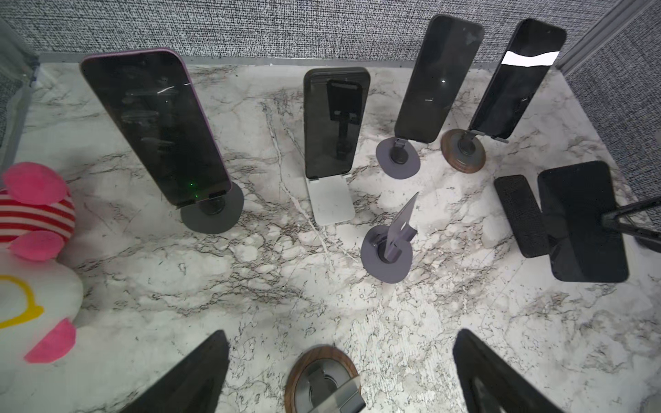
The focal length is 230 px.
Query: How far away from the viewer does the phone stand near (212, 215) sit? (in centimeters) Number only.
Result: 33.4
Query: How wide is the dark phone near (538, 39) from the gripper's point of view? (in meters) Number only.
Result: 0.071
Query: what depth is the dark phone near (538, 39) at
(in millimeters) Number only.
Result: 325
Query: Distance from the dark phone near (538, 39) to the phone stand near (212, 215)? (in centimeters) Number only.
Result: 52.0
